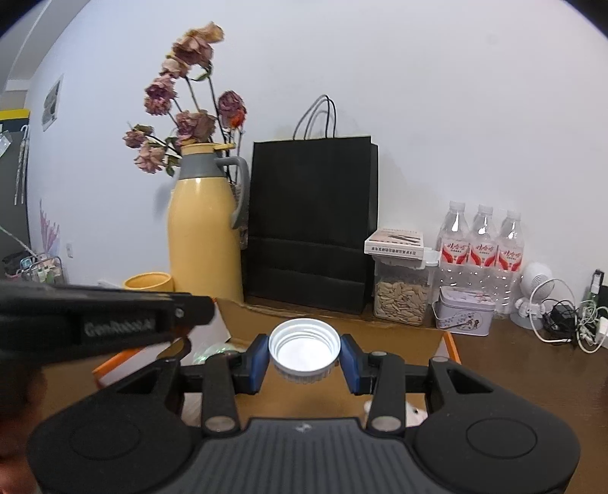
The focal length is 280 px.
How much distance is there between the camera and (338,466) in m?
0.043

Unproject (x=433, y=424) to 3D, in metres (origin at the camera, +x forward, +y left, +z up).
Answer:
(0.053, -0.029, -0.034)

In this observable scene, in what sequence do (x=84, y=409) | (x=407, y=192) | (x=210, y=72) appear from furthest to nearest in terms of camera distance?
1. (x=407, y=192)
2. (x=210, y=72)
3. (x=84, y=409)

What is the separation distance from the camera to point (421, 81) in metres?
0.455

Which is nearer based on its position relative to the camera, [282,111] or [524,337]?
[524,337]

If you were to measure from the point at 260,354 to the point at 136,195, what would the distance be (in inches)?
38.52

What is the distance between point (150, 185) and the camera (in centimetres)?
80.7

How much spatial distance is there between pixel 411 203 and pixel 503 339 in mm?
326

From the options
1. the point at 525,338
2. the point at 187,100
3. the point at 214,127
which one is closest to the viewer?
the point at 525,338

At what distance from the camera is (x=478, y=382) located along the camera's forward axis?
70 mm

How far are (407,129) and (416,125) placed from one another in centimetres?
2.2

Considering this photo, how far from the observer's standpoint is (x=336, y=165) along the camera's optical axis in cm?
47.4

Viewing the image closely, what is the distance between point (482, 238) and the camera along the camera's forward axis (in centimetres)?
47.0

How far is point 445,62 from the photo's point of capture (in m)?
0.418

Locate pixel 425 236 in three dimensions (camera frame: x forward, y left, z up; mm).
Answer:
(550, -252, 77)

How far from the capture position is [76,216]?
1076mm

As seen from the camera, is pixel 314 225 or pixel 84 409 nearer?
pixel 84 409

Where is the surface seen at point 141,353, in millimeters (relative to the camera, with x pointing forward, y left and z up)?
(261, 176, -86)

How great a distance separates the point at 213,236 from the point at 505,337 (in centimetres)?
55.5

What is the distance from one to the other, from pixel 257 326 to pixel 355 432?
1.149 feet

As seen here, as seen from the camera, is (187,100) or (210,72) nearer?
(210,72)

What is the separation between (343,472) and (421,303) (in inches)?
18.15

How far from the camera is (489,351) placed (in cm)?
37.7
